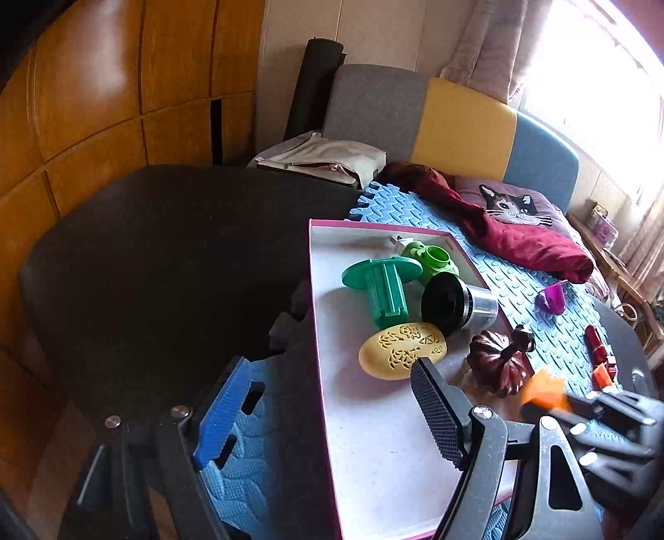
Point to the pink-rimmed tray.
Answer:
(324, 374)

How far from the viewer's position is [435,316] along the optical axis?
8.42 inches

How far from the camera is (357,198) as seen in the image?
426 mm

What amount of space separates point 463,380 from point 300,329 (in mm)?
150

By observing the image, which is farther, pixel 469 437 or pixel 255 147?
pixel 255 147

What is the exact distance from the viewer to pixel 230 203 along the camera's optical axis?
37.9 cm

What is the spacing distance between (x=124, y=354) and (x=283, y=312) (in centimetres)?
16.5

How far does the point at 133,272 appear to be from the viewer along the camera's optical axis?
0.820ft

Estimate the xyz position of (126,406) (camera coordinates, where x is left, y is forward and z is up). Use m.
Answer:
(0.168, 0.144, -0.097)

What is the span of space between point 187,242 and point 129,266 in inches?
3.53

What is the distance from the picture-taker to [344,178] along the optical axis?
1.754ft

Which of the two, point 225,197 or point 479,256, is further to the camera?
point 225,197

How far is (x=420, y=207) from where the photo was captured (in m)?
0.425

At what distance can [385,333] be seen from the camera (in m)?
0.185

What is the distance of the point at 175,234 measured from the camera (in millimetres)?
310

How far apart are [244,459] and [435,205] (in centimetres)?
48.8

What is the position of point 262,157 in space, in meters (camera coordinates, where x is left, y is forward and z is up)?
(0.187, 0.626, 0.368)

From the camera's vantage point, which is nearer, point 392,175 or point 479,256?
point 479,256
